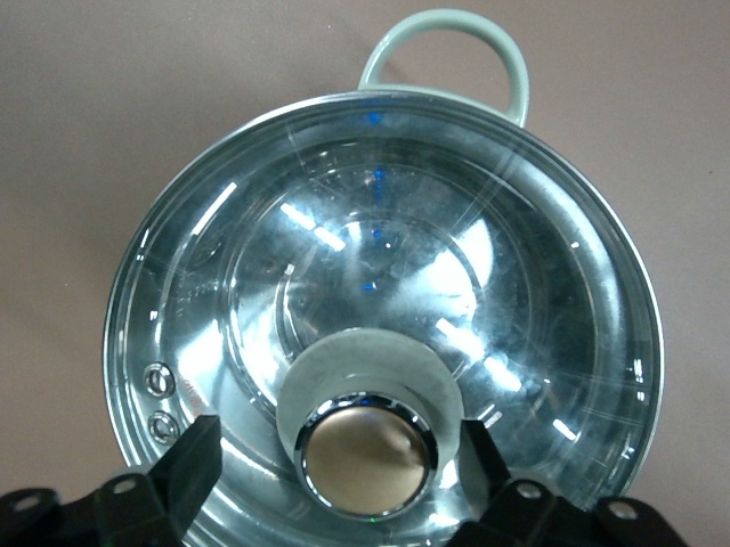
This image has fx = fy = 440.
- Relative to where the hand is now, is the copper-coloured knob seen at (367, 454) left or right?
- It's right for the copper-coloured knob seen at (367, 454).
